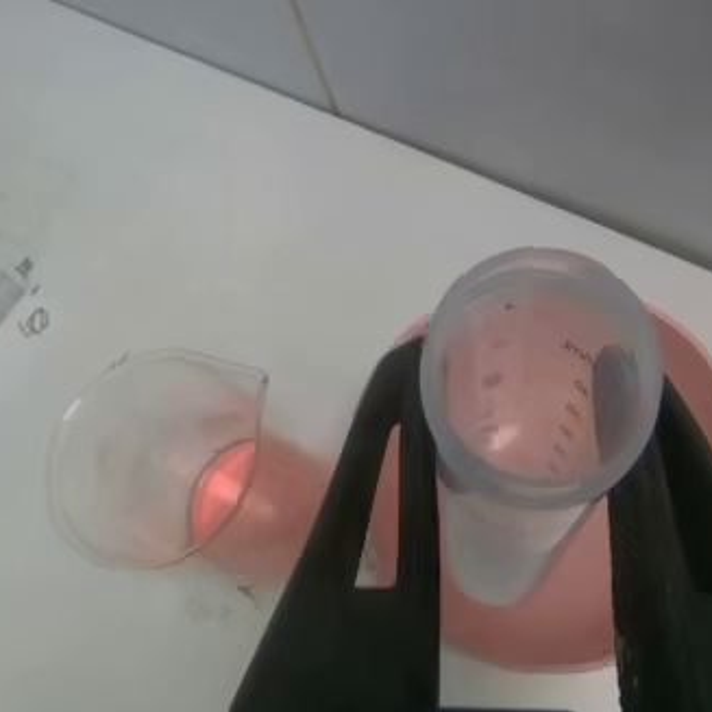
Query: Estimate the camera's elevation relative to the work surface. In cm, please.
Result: 32.7
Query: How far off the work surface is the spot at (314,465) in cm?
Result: 0.0
